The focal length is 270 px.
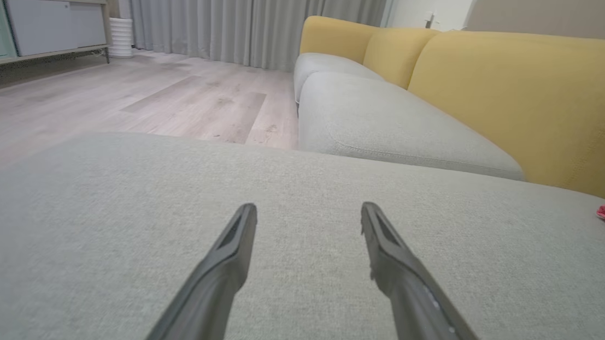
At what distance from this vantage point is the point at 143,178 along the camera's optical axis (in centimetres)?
29.9

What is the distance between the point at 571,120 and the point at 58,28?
2.76 m

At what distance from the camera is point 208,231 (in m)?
0.24

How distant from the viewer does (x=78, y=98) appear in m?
1.55

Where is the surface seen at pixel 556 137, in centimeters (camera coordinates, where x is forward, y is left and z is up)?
(65.4, -64.7, 8.5)

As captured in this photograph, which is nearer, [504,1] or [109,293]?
[109,293]

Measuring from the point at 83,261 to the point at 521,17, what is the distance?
1.73 m

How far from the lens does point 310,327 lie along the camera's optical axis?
172 mm

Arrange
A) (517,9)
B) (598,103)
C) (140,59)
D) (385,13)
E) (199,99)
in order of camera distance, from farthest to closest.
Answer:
1. (385,13)
2. (140,59)
3. (199,99)
4. (517,9)
5. (598,103)

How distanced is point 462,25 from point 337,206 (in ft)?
6.26

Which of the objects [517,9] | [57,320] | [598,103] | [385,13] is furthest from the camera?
[385,13]

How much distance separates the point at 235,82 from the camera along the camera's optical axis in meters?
2.52

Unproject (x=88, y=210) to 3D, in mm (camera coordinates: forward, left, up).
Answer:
(243, 197, -37)

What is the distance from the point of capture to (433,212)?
0.31 metres

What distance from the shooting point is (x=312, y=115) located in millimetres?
916

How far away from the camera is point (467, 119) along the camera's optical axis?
100.9 centimetres

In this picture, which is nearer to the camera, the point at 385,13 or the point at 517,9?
the point at 517,9

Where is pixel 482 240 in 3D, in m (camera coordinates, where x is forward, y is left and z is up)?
(0.273, -0.191, -0.075)

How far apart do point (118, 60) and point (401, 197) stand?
315.4cm

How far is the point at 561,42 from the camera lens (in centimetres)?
73.0

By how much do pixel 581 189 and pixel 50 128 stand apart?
74.98 inches

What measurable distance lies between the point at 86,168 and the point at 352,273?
12.57 inches
